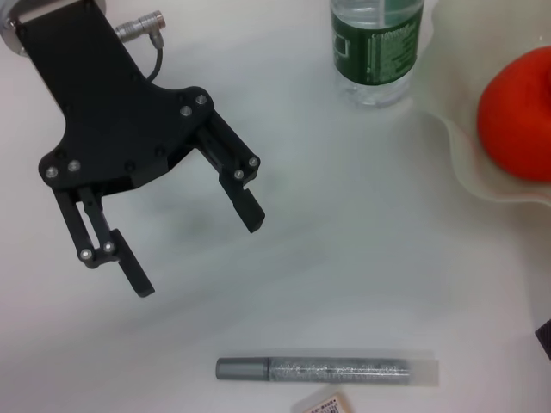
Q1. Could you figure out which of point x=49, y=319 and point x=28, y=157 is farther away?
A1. Point x=28, y=157.

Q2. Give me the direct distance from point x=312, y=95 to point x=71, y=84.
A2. Around 0.206 m.

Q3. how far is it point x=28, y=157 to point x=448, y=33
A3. Around 0.327 m.

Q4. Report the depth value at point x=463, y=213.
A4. Around 0.347 m.

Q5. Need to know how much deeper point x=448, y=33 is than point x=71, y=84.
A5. Around 0.112 m.

